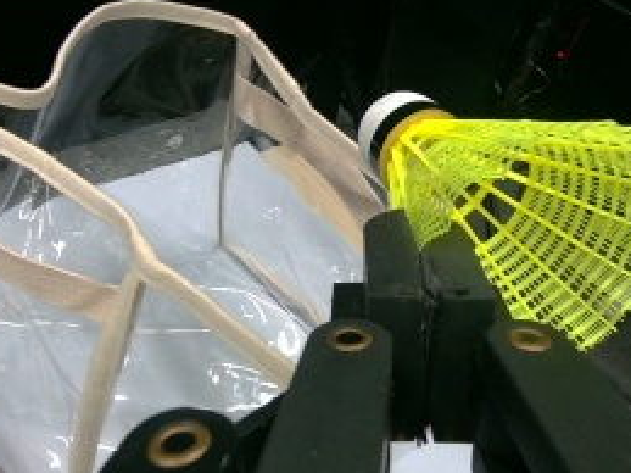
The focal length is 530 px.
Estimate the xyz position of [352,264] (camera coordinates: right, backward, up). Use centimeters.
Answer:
(3.5, -48.7, -2.6)

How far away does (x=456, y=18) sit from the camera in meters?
1.48

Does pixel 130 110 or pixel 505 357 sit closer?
pixel 505 357

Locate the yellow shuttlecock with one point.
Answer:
(544, 218)

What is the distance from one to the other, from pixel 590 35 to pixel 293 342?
165.3 centimetres

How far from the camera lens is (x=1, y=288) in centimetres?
40.6

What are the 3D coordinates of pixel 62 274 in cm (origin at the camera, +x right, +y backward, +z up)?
(-10.6, -23.4, -1.6)

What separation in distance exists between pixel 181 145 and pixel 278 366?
0.30 m

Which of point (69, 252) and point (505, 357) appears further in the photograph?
point (69, 252)

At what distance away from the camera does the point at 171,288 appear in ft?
0.64

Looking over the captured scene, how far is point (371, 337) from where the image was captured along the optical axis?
72 millimetres

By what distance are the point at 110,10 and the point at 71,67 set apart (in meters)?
0.04

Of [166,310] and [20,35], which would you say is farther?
[20,35]

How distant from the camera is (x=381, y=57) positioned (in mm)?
1519

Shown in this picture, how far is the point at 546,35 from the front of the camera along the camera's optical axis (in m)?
1.65

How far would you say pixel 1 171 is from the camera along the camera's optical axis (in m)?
0.28

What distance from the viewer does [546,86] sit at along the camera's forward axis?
1745 millimetres

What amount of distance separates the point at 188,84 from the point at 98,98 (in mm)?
57
